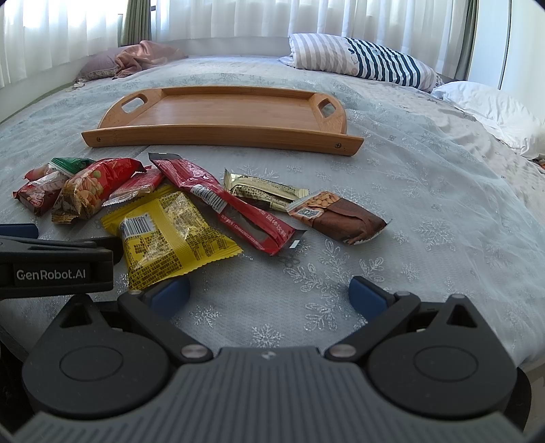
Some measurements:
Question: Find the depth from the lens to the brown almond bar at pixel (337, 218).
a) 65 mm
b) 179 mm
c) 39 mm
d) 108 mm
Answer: b) 179 mm

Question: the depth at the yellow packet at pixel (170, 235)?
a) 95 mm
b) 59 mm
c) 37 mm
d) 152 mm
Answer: d) 152 mm

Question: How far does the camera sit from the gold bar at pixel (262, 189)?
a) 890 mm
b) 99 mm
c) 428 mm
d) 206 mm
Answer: d) 206 mm

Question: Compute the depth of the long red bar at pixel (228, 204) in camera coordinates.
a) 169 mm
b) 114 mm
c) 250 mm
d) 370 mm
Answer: a) 169 mm

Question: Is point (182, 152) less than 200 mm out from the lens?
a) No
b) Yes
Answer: a) No

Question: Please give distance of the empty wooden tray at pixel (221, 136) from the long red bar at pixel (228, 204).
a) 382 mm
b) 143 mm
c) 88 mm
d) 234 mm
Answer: b) 143 mm

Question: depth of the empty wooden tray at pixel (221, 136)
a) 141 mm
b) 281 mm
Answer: b) 281 mm

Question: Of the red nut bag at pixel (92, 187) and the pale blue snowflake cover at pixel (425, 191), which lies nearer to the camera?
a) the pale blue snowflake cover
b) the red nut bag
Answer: b) the red nut bag

